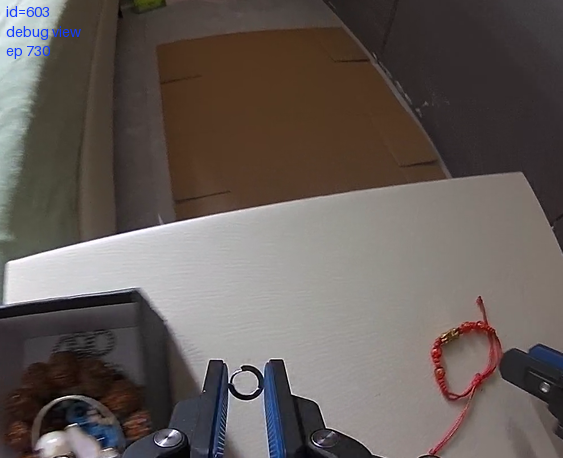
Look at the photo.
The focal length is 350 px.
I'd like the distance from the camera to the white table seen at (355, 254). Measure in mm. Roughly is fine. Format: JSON {"result_mm": 221}
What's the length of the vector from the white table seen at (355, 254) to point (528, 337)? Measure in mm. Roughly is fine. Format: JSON {"result_mm": 149}
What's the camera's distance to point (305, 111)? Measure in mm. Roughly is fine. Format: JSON {"result_mm": 899}
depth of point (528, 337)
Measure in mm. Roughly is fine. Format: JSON {"result_mm": 202}
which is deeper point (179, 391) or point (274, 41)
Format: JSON {"result": "point (274, 41)"}
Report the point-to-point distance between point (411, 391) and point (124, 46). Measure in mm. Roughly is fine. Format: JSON {"result_mm": 1287}
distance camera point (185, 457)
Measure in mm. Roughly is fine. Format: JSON {"result_mm": 65}
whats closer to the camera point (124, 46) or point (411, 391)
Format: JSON {"result": "point (411, 391)"}
